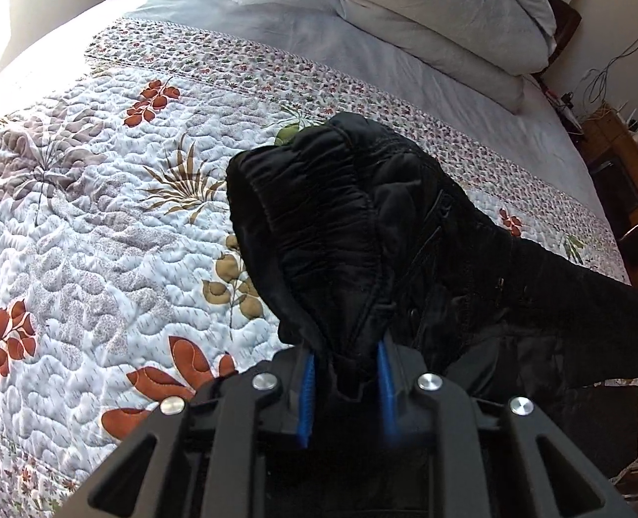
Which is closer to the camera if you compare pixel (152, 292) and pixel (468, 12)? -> pixel (152, 292)
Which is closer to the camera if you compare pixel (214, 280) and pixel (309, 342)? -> pixel (309, 342)
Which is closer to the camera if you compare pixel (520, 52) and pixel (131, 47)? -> pixel (131, 47)
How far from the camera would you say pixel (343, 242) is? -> about 11.1 cm
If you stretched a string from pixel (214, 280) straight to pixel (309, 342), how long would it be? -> about 17.4 cm
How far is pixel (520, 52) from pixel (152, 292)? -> about 93.9 cm
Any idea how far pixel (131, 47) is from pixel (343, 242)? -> about 51.2 cm
